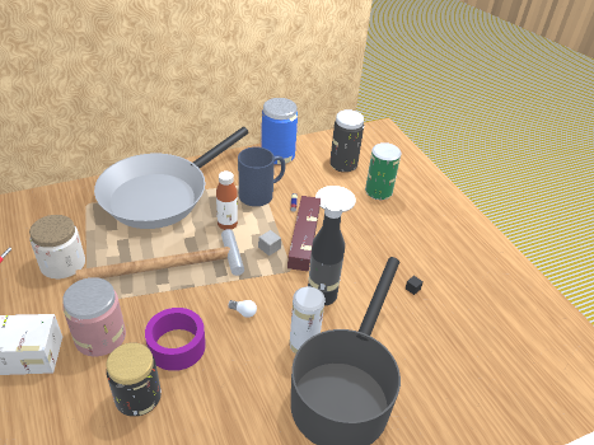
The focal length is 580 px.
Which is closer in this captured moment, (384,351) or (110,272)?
(384,351)

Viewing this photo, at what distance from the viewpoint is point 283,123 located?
4.465 feet

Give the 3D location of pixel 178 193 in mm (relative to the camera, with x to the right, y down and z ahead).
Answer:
(-272, -66, 1334)

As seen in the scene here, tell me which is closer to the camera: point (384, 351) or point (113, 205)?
point (384, 351)

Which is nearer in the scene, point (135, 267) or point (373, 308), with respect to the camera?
point (373, 308)

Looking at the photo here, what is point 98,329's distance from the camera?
3.125 ft

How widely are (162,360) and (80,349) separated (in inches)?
5.72

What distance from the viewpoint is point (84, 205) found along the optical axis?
1.292 metres

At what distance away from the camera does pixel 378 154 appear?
129.2cm

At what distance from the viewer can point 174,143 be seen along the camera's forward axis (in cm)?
163.9

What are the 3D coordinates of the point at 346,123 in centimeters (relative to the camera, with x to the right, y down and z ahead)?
(11.5, -22.8, 134.4)

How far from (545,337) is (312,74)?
3.193ft

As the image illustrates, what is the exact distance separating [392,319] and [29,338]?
0.639 m

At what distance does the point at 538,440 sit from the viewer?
932 mm

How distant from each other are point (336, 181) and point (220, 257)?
0.384m

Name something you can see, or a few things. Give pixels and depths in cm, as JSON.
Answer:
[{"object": "jar", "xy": [280, 127], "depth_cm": 136.7}, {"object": "pot", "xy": [346, 382], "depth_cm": 98.8}]

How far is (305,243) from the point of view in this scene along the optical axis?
3.905 feet

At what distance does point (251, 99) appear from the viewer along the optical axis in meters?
1.651
